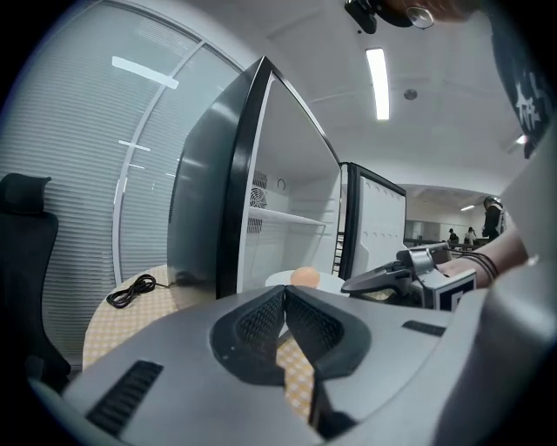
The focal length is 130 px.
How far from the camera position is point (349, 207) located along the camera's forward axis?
0.399 metres

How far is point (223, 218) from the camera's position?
0.108 metres

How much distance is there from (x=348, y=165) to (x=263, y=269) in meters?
0.475

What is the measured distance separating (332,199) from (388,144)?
329.6 cm

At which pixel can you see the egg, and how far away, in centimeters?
(304, 277), 22.6 centimeters

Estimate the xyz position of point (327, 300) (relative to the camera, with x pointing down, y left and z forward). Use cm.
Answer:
(5.2, -3.2, 7.8)

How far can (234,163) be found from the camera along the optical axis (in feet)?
0.361

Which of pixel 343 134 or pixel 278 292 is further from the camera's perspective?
pixel 343 134

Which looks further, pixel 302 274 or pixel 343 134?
pixel 343 134

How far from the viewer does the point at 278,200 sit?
48.7 centimetres

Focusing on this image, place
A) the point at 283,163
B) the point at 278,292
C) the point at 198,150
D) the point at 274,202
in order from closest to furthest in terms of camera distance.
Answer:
1. the point at 278,292
2. the point at 198,150
3. the point at 283,163
4. the point at 274,202

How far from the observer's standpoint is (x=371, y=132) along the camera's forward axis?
93.71 inches

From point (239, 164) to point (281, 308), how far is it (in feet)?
0.435

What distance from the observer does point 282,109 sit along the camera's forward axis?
0.635ft

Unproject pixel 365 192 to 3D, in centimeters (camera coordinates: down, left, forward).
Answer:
(-11.1, -31.1, 41.7)

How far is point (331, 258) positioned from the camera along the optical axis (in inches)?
16.37

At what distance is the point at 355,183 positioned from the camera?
39.5 cm

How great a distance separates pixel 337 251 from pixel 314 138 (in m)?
0.345
